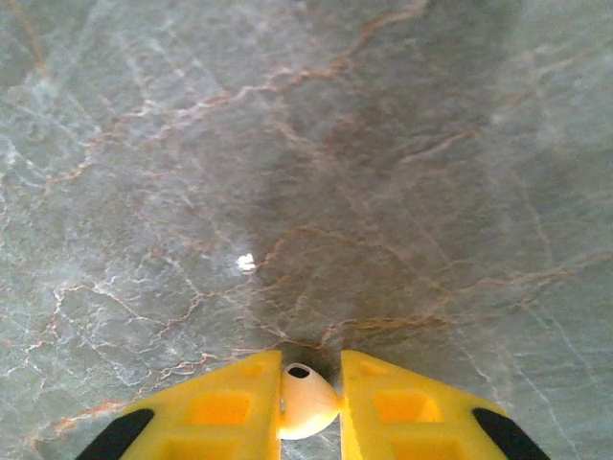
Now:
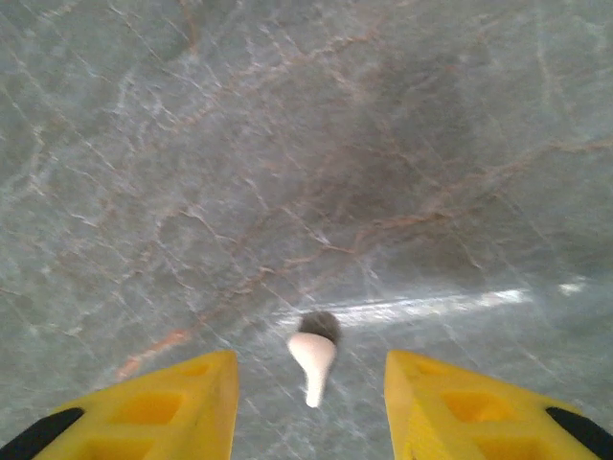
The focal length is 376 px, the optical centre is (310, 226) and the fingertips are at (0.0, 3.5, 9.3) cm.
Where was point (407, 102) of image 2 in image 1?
[399, 177]
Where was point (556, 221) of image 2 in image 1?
[601, 340]
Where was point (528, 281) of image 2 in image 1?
[547, 396]
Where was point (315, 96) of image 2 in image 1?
[252, 157]
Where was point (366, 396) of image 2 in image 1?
out of view
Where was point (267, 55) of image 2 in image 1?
[167, 89]
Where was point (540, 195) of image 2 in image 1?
[585, 309]
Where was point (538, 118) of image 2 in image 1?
[603, 217]
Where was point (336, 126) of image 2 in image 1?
[288, 203]
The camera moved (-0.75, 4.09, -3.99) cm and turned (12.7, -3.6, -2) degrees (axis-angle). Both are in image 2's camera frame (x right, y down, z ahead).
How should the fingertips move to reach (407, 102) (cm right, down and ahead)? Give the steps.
Match in image 1: (399, 177)
Lens distortion: small
Corrected for the turn = (399, 177) rotated by (-12.7, 3.6, 2) degrees = (424, 264)
Parallax in y = 264 - 102 = 162 px
Pixels from centre = 264 - 226 = 38 px
Depth = (focal length * move down - pixels from centre * move ahead) / parallax = (376 * 4.09 - 38 * (-3.99)) / 162 = (1537.84 - (-151.62)) / 162 = 1689.46 / 162 = 10.4 cm
Right of the camera = (x - centre x) * depth / focal length = (407 - 310) * 10.4 / 376 = 2.7 cm
Down from the camera = (y - centre y) * depth / focal length = (102 - 226) * 10.4 / 376 = -3.4 cm
Offset = (right, down, depth) - fingertips = (2.7, -3.4, 10.4) - (0.0, 3.5, 9.3) = (2.7, -6.9, 1.1) cm
If I closed now, would that point be between the fingertips? no
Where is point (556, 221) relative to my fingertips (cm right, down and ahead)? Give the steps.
Match in image 1: (601, 340)
Lens distortion: small
Corrected for the turn = (601, 340) rotated by (-12.7, 3.6, 2) degrees = (669, 462)
Parallax in y = 462 - 221 = 241 px
Pixels from centre = 462 - 226 = 236 px
Depth = (focal length * move down - pixels from centre * move ahead) / parallax = (376 * 4.09 - 236 * (-3.99)) / 241 = (1537.84 - (-941.64)) / 241 = 2479.48 / 241 = 10.3 cm
Right of the camera = (x - centre x) * depth / focal length = (556 - 310) * 10.3 / 376 = 6.7 cm
Down from the camera = (y - centre y) * depth / focal length = (221 - 226) * 10.3 / 376 = -0.1 cm
Offset = (right, down, depth) - fingertips = (6.7, -0.1, 10.3) - (0.0, 3.5, 9.3) = (6.7, -3.6, 1.0) cm
If I closed now, would that point be between the fingertips? no
